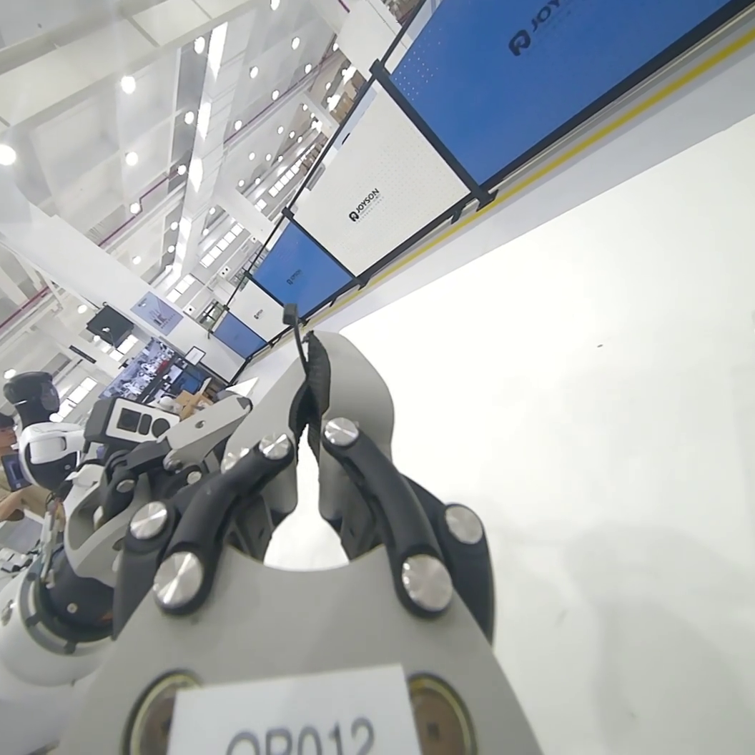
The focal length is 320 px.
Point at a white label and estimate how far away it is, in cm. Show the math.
Location: (342, 711)
Endpoints: (174, 710), (411, 710)
Apparent size = 411 − 174 = 237 px
Physical size ≈ 3.3 cm
Distance from the camera = focal length × physical size ÷ apparent size = 320 × 3.3 ÷ 237 = 4.5 cm
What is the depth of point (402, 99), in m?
1.822
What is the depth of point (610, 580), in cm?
15.9
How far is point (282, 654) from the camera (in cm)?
5.0
